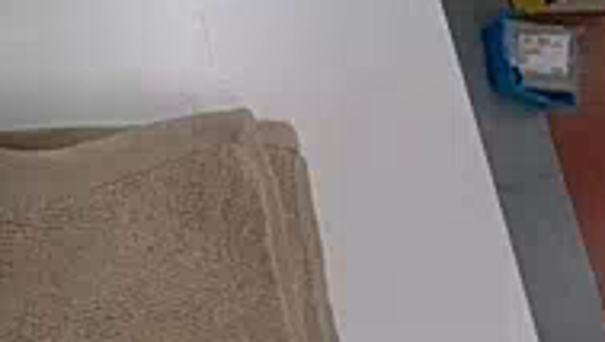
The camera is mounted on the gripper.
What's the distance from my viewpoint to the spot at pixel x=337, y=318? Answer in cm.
30.7 centimetres
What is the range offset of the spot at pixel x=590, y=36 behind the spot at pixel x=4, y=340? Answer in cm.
221.7 centimetres
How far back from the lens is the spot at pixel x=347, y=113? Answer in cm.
34.3 centimetres
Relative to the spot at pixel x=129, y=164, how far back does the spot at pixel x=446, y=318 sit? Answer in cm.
10.5 centimetres
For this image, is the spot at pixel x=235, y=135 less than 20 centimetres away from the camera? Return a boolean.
False
